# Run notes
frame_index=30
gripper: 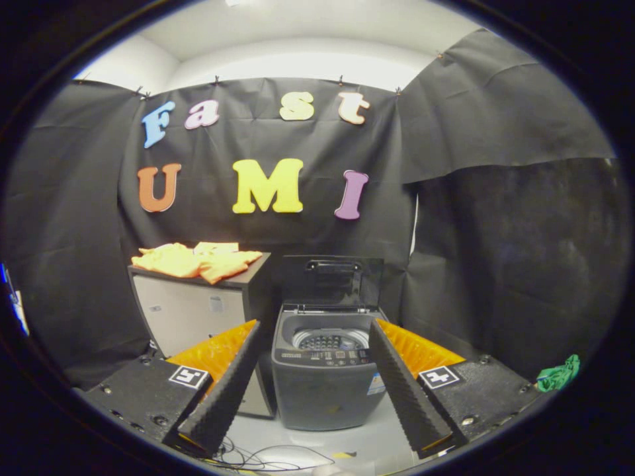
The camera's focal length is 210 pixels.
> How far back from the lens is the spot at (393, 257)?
About 111.4 cm.
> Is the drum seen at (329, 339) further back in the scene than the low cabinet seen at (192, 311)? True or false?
True.
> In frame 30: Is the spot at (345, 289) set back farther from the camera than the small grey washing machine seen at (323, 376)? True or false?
True.
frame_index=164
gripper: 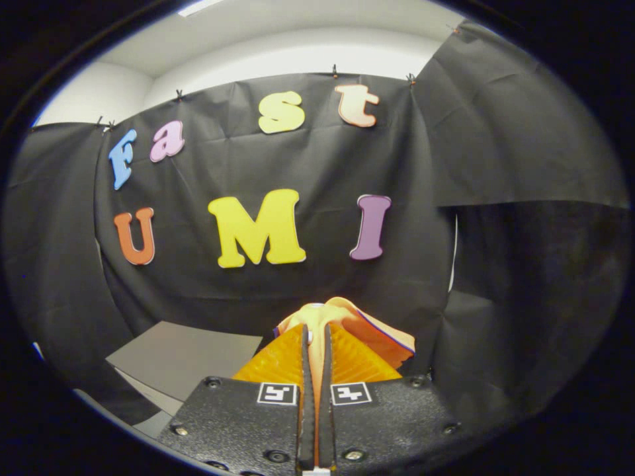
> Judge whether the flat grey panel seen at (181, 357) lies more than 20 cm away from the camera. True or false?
True.
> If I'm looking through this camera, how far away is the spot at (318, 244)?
Somewhere near 82.2 cm.
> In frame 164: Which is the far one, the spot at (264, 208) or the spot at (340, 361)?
The spot at (264, 208) is further.
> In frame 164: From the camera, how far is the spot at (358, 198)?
Estimated at 79.2 cm.
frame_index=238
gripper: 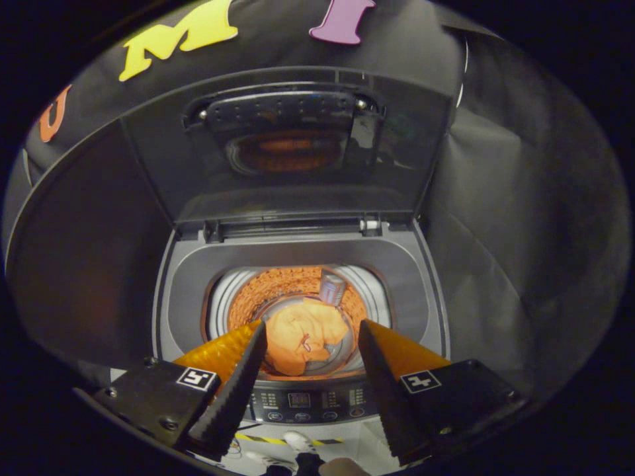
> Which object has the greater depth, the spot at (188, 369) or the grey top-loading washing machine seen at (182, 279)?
That's the grey top-loading washing machine seen at (182, 279).
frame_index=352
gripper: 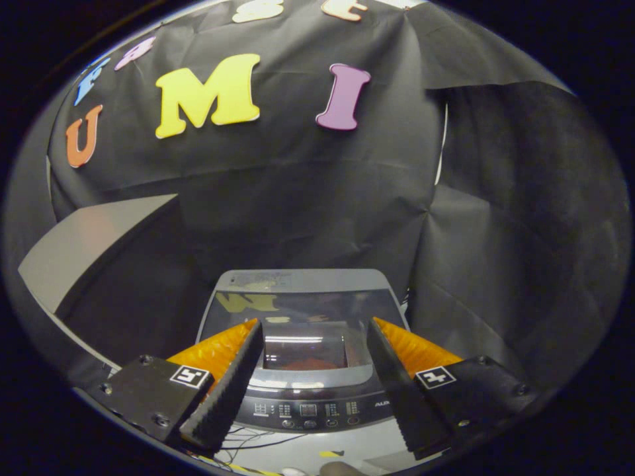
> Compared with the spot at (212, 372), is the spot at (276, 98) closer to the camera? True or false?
False.
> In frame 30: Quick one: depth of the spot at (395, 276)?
I'd estimate 111.3 cm.
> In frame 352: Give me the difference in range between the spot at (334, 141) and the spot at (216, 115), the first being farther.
It's 12.8 cm deeper.
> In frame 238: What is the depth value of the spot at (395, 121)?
It's roughly 18.4 cm from the lens.
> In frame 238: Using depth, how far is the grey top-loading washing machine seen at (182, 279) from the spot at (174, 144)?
Roughly 22.1 cm.
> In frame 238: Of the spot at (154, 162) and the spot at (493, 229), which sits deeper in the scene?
Looks like the spot at (493, 229).
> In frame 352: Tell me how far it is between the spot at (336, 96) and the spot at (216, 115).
Close to 28.9 cm.
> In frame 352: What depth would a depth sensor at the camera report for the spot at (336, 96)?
About 40.4 cm.
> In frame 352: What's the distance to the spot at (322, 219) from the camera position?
62.9 cm from the camera.
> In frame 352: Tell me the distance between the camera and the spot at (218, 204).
About 53.1 cm.
